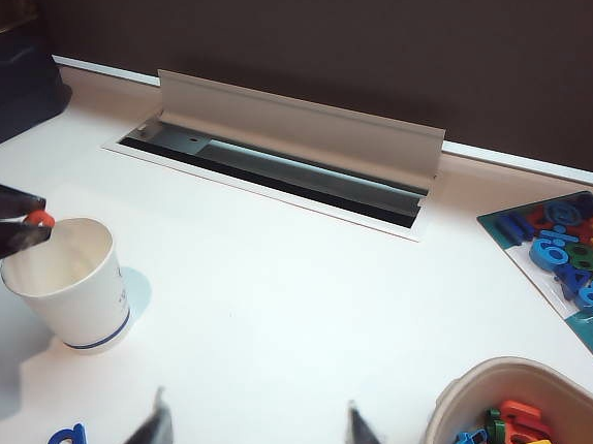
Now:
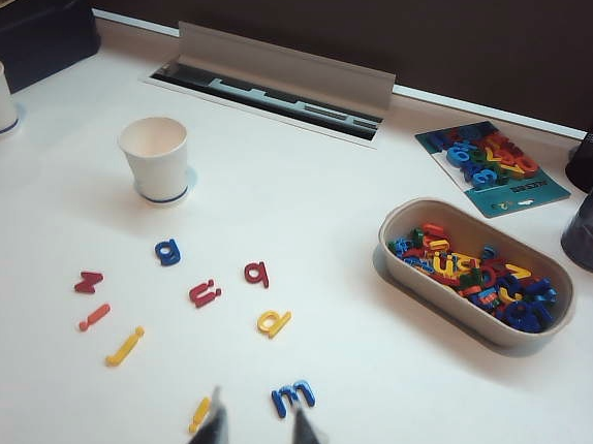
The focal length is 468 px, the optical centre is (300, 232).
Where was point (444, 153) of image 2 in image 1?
[526, 247]
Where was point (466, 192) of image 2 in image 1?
[568, 320]
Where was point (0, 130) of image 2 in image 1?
out of view
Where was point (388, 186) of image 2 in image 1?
[440, 309]
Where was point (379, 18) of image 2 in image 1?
[419, 52]
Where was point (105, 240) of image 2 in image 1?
out of view
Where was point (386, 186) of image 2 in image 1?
[436, 309]
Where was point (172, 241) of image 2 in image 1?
[78, 427]
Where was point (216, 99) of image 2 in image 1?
[197, 170]
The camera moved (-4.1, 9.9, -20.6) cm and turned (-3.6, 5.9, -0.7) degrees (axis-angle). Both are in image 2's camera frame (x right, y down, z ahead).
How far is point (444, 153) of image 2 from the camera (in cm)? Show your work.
Same point in image 1: (526, 247)
Lens distortion: small
Corrected for the turn = (526, 247) rotated by (3.6, -5.9, 0.7) degrees = (469, 220)
Disparity in y = 220 - 153 = 67 px
Pixels from centre = 220 - 232 = -12 px
Depth = (focal length × move down - pixels from centre × move ahead) / disparity = (468 × 9.9 - (-12) × (-20.6)) / 67 = (4633.2 - 247.2) / 67 = 4386 / 67 = 65.5 cm
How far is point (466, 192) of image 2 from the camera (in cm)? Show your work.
Same point in image 1: (568, 320)
Lens distortion: small
Corrected for the turn = (568, 320) rotated by (3.6, -5.9, 0.7) degrees = (504, 289)
Disparity in y = 289 - 192 = 97 px
Pixels from centre = 289 - 232 = 57 px
Depth = (focal length × move down - pixels from centre × move ahead) / disparity = (468 × 9.9 - 57 × (-20.6)) / 97 = (4633.2 - (-1174.2)) / 97 = 5807.4 / 97 = 59.9 cm
